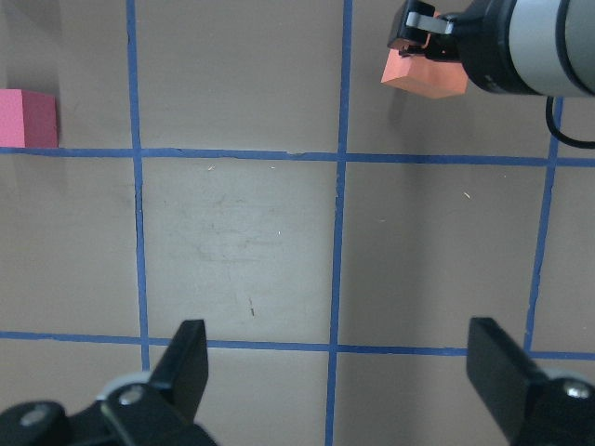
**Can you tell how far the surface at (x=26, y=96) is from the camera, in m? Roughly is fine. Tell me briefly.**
The distance from the camera to the surface at (x=26, y=96) is 0.45 m.

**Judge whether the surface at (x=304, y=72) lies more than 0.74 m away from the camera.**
No

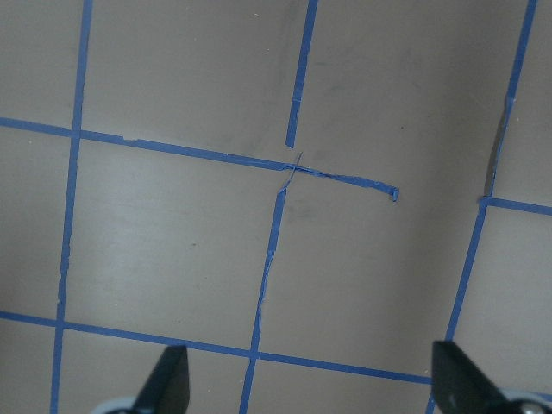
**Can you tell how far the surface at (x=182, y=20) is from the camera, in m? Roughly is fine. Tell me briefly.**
The distance from the camera to the surface at (x=182, y=20) is 0.44 m.

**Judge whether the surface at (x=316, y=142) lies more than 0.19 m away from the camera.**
Yes

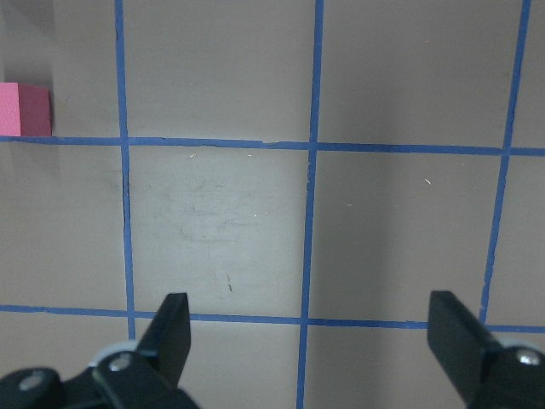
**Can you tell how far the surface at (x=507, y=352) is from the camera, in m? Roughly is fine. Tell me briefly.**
The distance from the camera to the surface at (x=507, y=352) is 0.10 m.

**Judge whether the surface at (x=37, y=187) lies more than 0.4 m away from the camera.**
Yes

